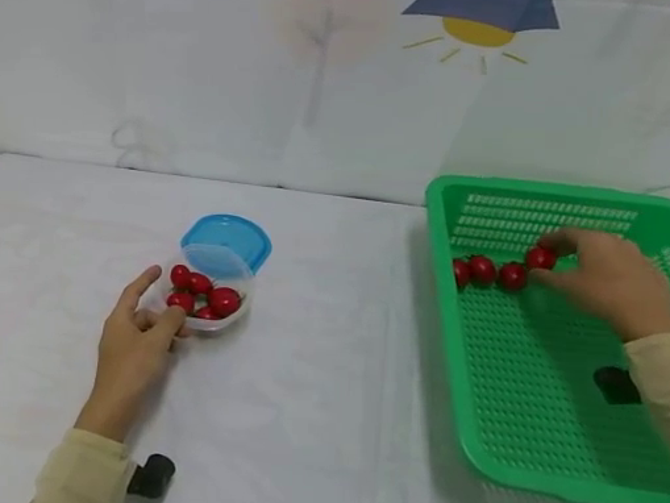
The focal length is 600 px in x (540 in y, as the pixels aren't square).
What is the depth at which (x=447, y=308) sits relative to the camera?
60.0 centimetres

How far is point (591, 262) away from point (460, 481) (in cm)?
24.8

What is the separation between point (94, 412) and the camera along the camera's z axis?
18.85 inches

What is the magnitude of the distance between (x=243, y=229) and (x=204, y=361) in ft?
0.64

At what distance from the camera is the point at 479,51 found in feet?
2.05

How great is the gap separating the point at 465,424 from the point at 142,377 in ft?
0.85

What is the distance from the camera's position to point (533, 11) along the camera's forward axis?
0.58 metres

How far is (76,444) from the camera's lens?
458 mm

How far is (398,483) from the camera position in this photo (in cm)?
60.7

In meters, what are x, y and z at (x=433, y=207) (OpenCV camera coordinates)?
(0.097, -0.053, 0.683)

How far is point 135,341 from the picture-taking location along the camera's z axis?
0.52 m

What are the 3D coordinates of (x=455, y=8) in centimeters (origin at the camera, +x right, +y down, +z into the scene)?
(10.9, -25.1, 58.4)

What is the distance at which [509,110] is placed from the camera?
27.19 inches

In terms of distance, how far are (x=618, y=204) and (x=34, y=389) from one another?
0.64 meters

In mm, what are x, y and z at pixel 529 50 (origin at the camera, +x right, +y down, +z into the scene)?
(182, -218, 635)

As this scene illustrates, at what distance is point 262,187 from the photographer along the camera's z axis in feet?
2.65
